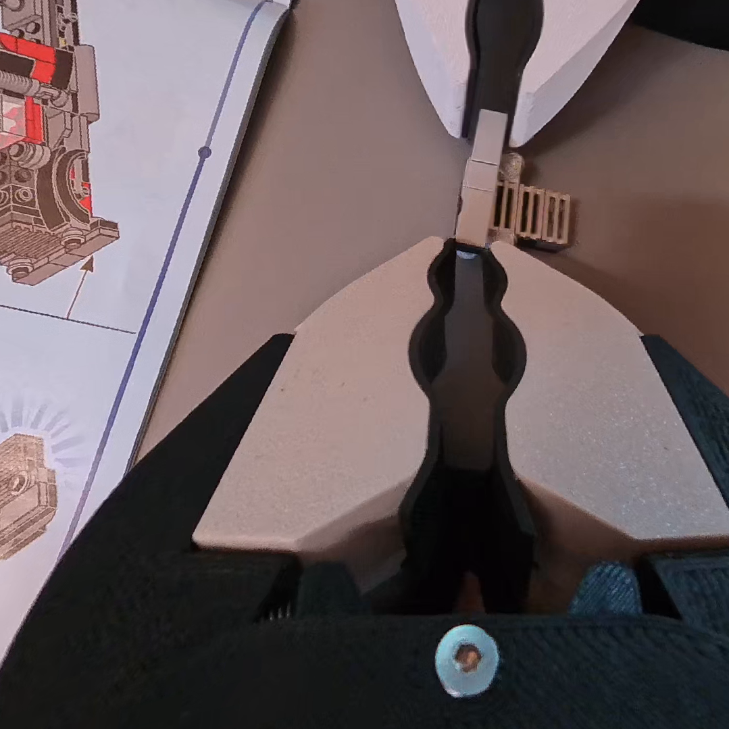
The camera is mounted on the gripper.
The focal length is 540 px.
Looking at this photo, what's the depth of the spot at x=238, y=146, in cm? 15.5 cm.
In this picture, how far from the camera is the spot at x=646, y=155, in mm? Roughly 159 mm.
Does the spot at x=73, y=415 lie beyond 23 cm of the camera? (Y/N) N.
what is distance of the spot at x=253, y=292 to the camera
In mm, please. It's 152 mm away.
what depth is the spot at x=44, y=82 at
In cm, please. About 15.4 cm from the camera.
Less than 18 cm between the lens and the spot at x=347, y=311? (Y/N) Y.
